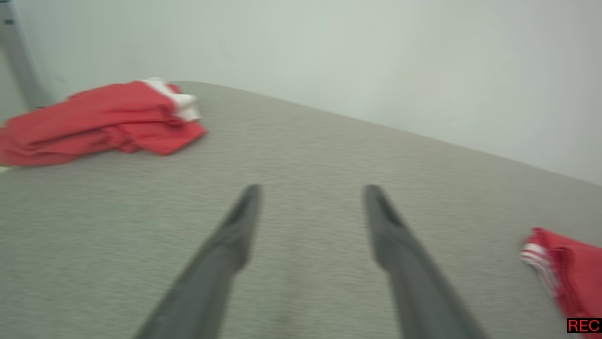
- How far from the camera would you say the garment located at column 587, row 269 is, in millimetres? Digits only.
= 217
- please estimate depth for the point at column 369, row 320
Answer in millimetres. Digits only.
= 186
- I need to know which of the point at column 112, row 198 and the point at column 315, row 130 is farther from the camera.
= point at column 315, row 130
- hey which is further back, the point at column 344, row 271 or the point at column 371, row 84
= point at column 371, row 84
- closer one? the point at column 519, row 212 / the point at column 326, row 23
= point at column 519, row 212
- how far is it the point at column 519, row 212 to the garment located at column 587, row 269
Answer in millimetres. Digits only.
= 100
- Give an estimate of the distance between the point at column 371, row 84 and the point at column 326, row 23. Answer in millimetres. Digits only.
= 165
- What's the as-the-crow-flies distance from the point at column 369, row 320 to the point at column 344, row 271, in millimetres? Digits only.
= 38
